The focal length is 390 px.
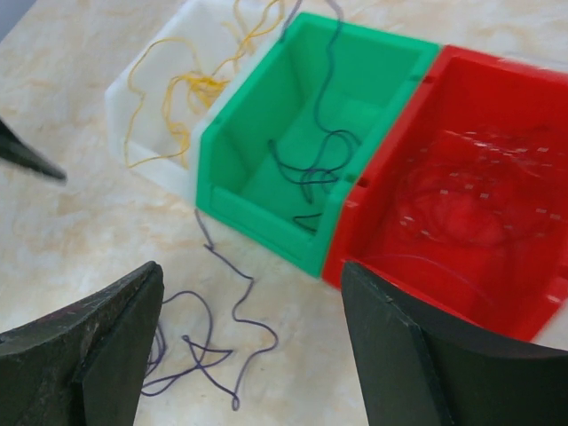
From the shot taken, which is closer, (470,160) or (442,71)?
(442,71)

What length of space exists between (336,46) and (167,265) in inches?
9.28

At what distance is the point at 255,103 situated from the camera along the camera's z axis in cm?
30.7

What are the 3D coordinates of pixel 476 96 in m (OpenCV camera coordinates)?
(0.137, -0.083, 0.280)

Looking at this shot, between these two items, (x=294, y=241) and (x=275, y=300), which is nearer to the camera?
(x=294, y=241)

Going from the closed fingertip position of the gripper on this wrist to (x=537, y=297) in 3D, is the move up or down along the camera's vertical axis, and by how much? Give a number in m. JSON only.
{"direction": "down", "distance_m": 0.022}

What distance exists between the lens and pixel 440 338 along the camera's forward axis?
7.6cm

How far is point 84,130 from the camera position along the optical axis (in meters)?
0.436

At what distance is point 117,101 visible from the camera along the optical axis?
1.106 ft

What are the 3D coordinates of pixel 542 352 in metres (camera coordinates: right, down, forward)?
(0.042, 0.023, 0.065)

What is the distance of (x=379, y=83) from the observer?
1.068 ft

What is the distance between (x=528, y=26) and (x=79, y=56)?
20.61 inches

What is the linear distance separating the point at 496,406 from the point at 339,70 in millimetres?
323

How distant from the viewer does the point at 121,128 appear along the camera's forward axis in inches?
13.68

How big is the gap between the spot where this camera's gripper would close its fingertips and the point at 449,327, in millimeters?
80

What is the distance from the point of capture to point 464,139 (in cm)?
31.3

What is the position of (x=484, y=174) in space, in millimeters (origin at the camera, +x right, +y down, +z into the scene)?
(154, -30, 304)

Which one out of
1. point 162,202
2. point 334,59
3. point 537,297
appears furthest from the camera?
point 162,202

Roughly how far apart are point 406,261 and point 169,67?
0.901 ft

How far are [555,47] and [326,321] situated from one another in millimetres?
312

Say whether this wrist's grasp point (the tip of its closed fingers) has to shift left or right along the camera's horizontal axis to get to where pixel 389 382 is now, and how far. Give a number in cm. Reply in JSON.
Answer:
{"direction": "right", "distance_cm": 3.9}

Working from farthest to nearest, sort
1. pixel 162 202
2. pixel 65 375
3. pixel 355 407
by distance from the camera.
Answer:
pixel 162 202, pixel 355 407, pixel 65 375

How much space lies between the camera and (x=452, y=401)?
6.9 centimetres

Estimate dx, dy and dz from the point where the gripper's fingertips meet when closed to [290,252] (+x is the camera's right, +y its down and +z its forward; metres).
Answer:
(0.016, 0.007, 0.130)

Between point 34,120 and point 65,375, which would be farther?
point 34,120

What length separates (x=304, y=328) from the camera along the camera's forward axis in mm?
287

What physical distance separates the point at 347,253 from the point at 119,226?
231 millimetres
